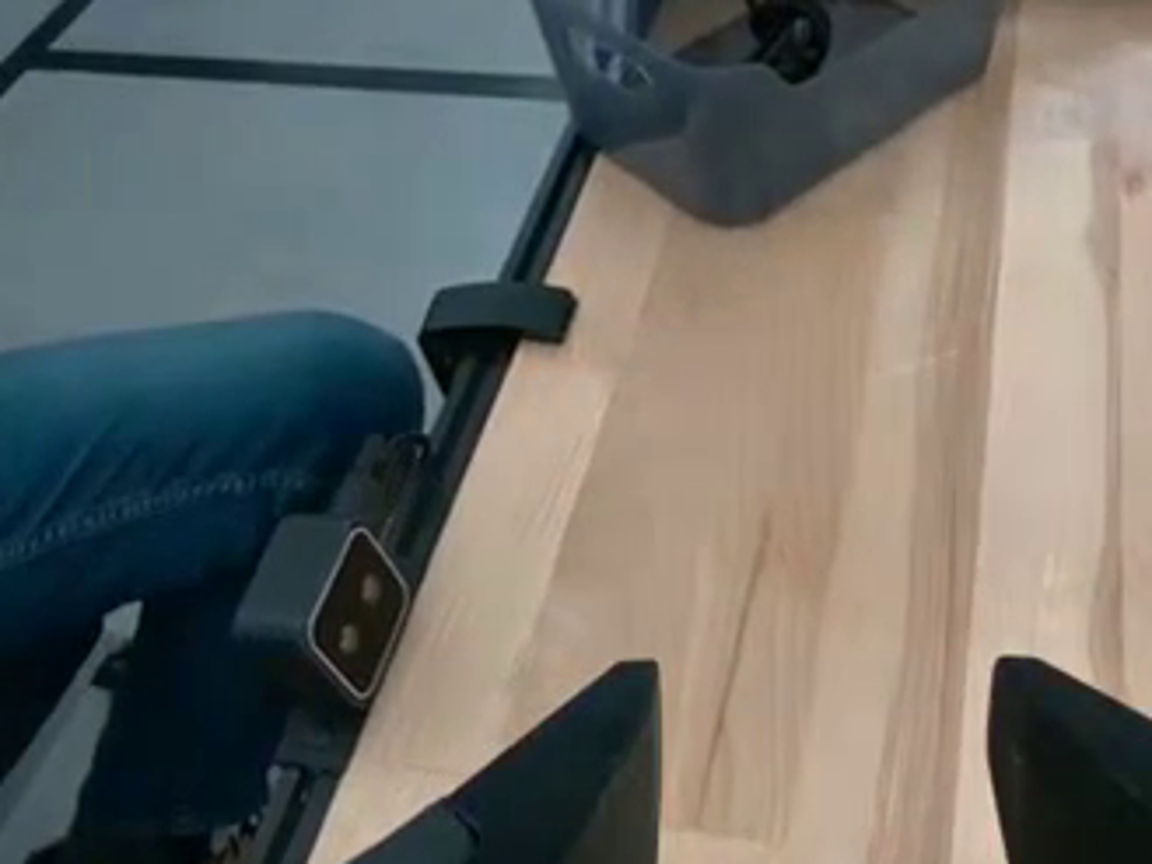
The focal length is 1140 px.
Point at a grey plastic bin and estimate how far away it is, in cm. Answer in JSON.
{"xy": [726, 134], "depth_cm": 44.4}
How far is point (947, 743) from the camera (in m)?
0.337
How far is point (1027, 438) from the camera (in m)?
0.401
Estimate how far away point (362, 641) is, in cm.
34.7
